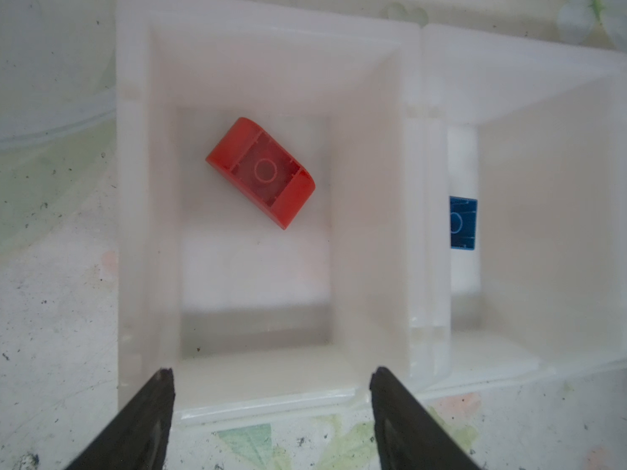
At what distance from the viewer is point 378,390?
9.8cm

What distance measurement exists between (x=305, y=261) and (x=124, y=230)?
0.385ft

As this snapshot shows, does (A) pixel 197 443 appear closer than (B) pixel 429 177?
No

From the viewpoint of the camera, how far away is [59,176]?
14.3cm

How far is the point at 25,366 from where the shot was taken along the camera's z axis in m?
0.139

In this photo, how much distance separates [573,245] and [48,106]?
12.07 inches

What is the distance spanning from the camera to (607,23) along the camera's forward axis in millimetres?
281

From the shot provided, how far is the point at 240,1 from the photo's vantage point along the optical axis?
101 millimetres

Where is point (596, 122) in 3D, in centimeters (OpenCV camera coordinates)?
(14.6, -5.6, 16.9)

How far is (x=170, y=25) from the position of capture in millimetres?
94

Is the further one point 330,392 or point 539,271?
point 539,271

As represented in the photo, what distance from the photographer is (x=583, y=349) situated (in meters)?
0.179

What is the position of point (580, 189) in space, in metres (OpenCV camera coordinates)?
(0.145, -0.024, 0.178)

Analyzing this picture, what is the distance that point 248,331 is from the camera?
0.178m

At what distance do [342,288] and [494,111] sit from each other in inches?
5.89

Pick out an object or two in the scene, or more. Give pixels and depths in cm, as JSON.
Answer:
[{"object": "red lego", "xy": [261, 172], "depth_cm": 15.8}]

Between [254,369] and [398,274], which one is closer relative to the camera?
[398,274]

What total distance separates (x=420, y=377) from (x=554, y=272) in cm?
12.1
